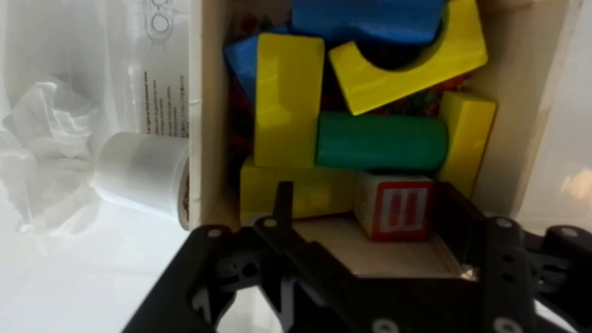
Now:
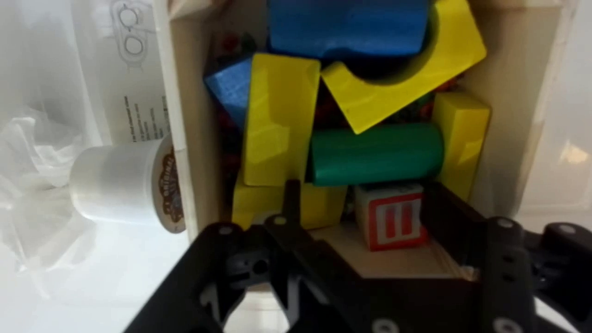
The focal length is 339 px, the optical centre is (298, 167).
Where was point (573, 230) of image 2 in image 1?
on the gripper
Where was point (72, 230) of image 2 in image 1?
[77, 200]
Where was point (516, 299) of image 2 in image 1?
on the gripper
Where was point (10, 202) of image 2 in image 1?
[21, 163]
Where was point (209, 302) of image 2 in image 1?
on the gripper
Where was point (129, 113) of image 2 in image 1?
[147, 89]
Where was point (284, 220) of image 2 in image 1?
on the gripper
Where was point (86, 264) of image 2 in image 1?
[85, 242]
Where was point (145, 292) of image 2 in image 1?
[141, 277]
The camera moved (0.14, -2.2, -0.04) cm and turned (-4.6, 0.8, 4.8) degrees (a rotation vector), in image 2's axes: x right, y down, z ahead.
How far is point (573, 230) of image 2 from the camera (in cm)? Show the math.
Same point in image 1: it moves with the camera, so can't triangulate
Estimated depth ≈ 11.4 cm
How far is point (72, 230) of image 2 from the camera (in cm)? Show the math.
Same point in image 1: (77, 200)
Lens distortion: small
With the camera's turn undone = (77, 200) rotated by (4.6, -0.8, -4.8) degrees = (74, 191)
Parallax in y = 191 - 230 = -39 px
Pixels from centre = 191 - 167 = 24 px
Depth = (focal length · move down - pixels from centre · move ahead) / parallax = (339 · (-2.2) - 24 · (-0.04)) / (-39) = (-745.8 - (-0.96)) / (-39) = -744.84 / (-39) = 19.1 cm
